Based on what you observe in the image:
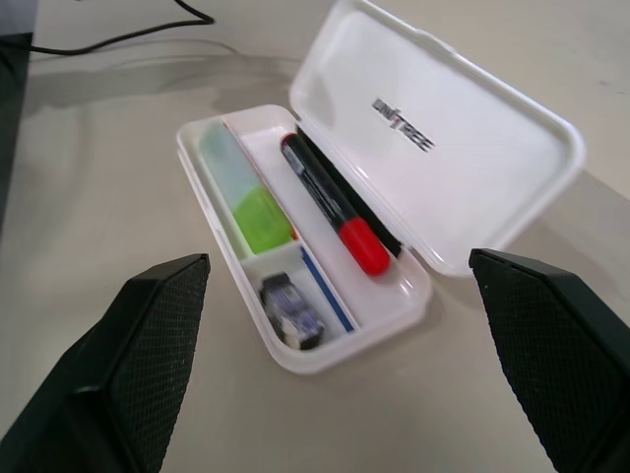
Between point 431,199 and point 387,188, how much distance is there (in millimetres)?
34

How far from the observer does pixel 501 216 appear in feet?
0.610

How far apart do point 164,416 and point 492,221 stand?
0.171 m

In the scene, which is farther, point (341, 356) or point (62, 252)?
point (62, 252)

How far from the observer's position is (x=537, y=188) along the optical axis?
173 millimetres

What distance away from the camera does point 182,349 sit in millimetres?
81

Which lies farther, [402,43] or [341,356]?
[402,43]

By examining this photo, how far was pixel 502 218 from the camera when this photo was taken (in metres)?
0.185

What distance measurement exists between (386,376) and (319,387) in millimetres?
31

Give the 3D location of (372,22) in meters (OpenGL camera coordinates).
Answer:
(0.043, 0.146, -0.264)

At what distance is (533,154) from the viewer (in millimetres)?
177

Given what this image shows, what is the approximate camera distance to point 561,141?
17.1cm

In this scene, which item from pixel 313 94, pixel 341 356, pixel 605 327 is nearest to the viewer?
pixel 605 327

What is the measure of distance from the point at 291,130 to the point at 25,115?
0.236 m

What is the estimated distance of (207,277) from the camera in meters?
0.100

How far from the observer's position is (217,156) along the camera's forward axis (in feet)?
0.961

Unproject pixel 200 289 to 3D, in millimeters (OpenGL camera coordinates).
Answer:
(-26, -13, -94)

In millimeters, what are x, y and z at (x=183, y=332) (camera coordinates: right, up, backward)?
(-26, -21, -82)

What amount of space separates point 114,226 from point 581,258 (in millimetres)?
292

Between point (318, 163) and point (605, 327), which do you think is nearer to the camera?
point (605, 327)

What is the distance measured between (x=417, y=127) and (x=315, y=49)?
121 millimetres

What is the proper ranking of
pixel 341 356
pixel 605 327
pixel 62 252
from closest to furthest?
pixel 605 327 → pixel 341 356 → pixel 62 252

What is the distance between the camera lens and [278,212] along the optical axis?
0.246 m
